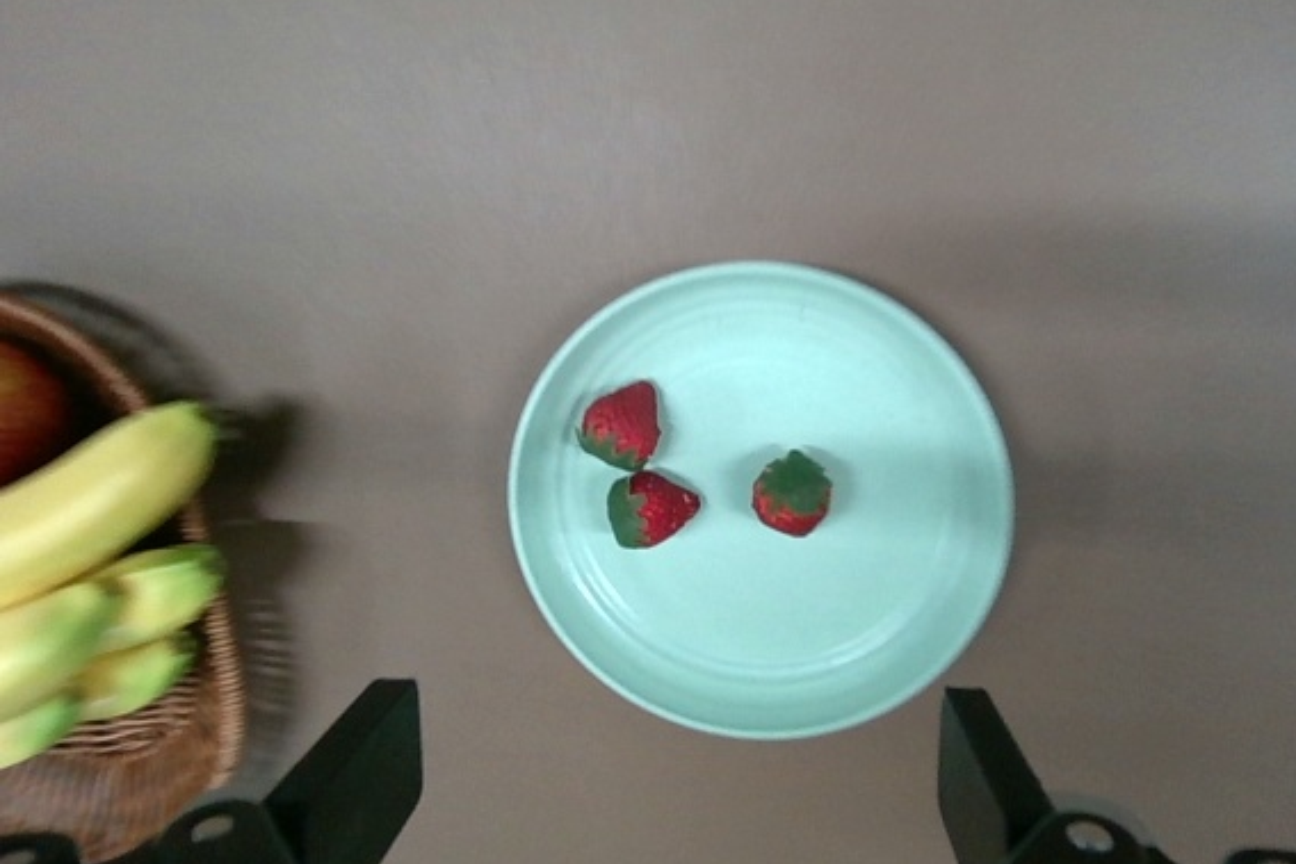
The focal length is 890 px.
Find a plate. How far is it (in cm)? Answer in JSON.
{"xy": [913, 623], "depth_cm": 36.3}
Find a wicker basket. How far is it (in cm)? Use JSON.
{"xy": [163, 760], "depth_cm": 42.6}
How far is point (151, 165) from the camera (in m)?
0.368
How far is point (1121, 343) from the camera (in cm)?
34.2
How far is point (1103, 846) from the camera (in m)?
0.101
